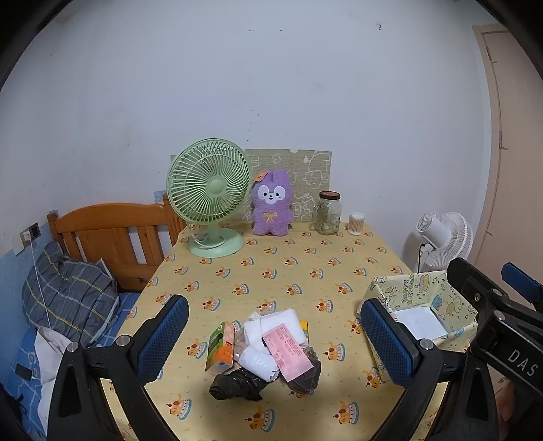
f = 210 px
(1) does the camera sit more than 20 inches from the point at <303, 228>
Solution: yes
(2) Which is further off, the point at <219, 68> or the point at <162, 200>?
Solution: the point at <162, 200>
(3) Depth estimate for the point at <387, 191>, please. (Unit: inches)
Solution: 30.0 inches
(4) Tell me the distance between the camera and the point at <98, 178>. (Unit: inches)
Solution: 25.8 inches
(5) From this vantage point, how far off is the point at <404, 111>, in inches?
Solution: 24.1 inches
